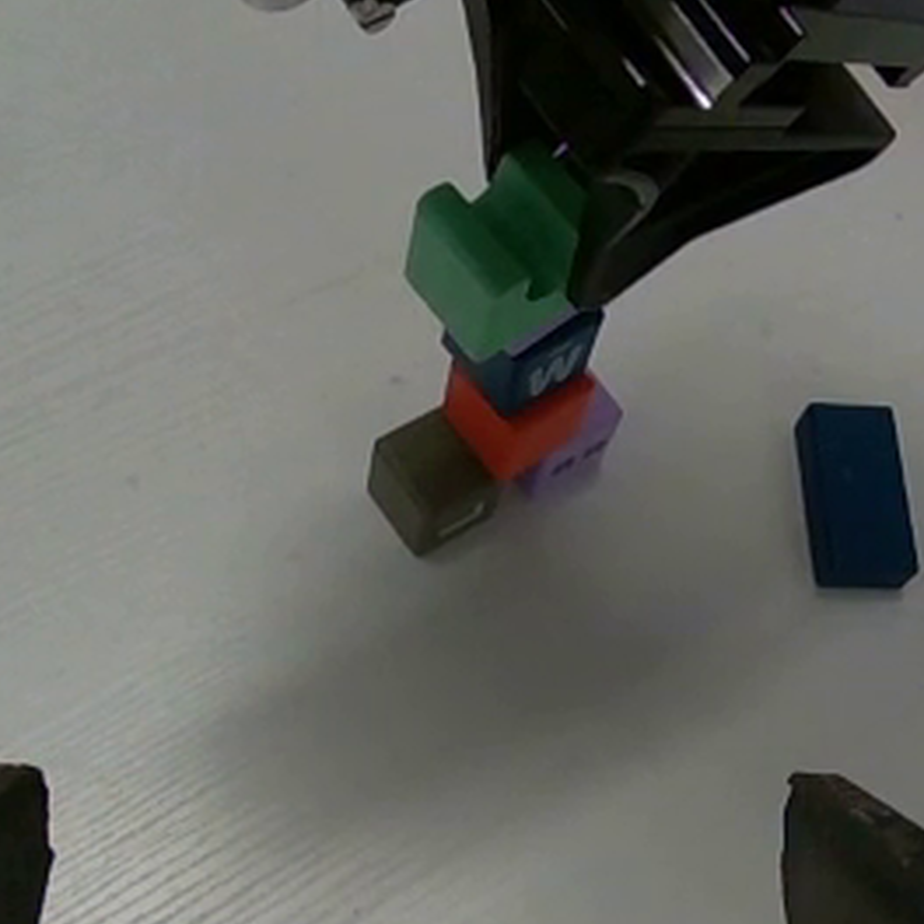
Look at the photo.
Turn the image a quarter turn counterclockwise. Which of the green block at pixel 495,257 or the blue block at pixel 845,442 would then be further right?
Answer: the blue block
If the blue block at pixel 845,442 were nudged slightly to the right from the camera's view, would the blue block at pixel 845,442 and the green block at pixel 495,257 end up further apart or closer together?
Answer: further apart
Suppose a hand passes sideways just in front of the lens, blocking the green block at pixel 495,257 earlier than the blue block at pixel 845,442. From which side, right or left, did it enter?
Answer: left
If the photo were read like a map with north at the top, which of the blue block at pixel 845,442 or the green block at pixel 495,257 would be further south?
Answer: the blue block
